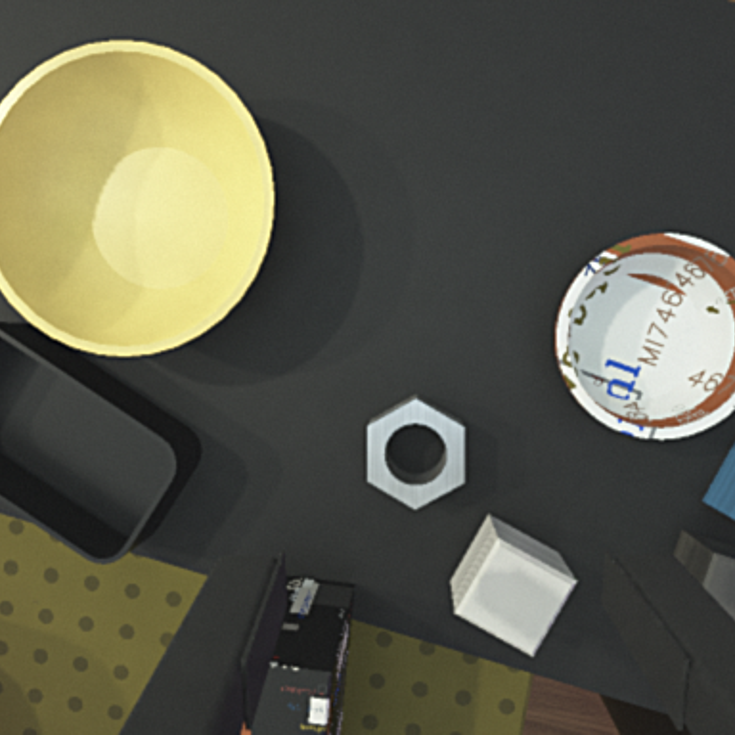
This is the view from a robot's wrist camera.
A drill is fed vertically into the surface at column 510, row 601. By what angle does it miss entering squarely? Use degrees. 0
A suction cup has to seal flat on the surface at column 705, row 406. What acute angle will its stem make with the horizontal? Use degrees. 13
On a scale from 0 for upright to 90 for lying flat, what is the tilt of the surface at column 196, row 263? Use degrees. 89
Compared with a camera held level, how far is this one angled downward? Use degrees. 84
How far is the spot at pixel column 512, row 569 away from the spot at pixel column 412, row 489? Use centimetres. 4.0
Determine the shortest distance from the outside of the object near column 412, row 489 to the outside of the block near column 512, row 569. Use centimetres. 1.8
